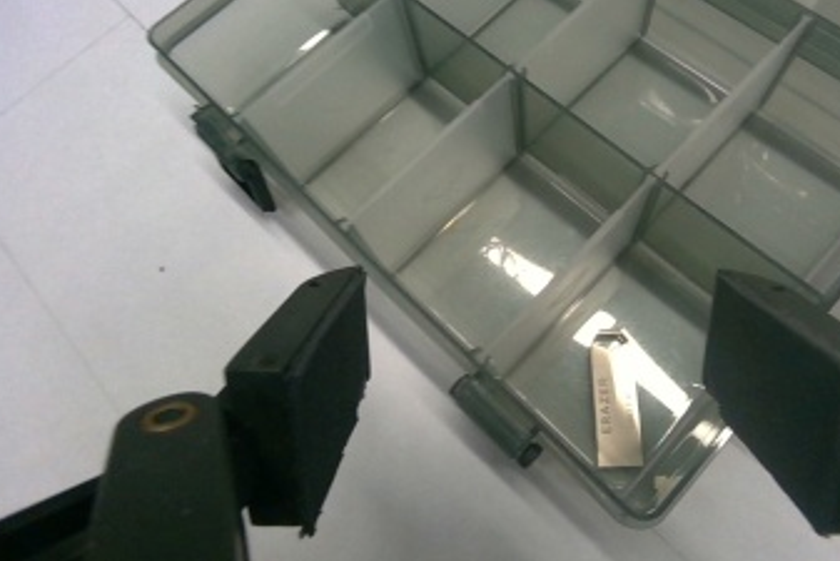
Q: Give me the depth of the box @ (522, 108).
A: 159 mm.
Q: Find the real distance, not the image one, between the small silver metal stick @ (614, 395) and the box @ (522, 108).
A: 87 mm.
Q: Checking: how far is the small silver metal stick @ (614, 395) from my camera right now?
A: 153 mm.
Q: Can u tell how long the small silver metal stick @ (614, 395) is
A: 38 mm.
